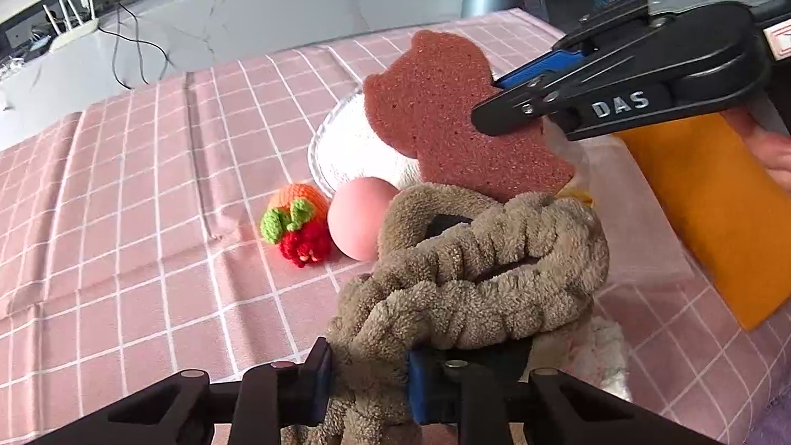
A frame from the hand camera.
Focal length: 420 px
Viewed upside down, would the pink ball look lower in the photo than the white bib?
no
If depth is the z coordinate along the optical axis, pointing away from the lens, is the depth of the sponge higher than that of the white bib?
no
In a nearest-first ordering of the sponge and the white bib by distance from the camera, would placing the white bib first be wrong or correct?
wrong
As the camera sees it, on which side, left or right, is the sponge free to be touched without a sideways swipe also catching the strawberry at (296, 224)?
right
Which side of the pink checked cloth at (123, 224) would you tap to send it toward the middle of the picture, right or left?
left
